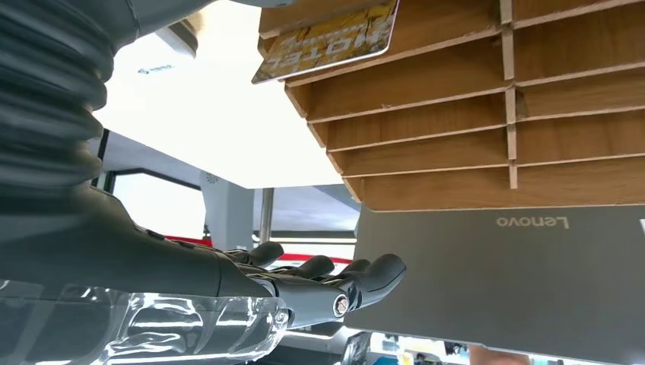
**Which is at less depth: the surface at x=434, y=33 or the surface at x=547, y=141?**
The surface at x=434, y=33.

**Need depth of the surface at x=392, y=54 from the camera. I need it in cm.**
13.3 centimetres.

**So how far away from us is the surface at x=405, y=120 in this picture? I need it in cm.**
17.3 centimetres.

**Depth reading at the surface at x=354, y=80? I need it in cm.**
16.9 centimetres.

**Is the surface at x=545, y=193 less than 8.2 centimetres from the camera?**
No.

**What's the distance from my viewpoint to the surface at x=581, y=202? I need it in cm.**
16.1 centimetres.

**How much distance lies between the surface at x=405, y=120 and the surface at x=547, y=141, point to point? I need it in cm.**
6.5 centimetres.

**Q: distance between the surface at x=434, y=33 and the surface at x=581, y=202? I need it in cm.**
11.1 centimetres.

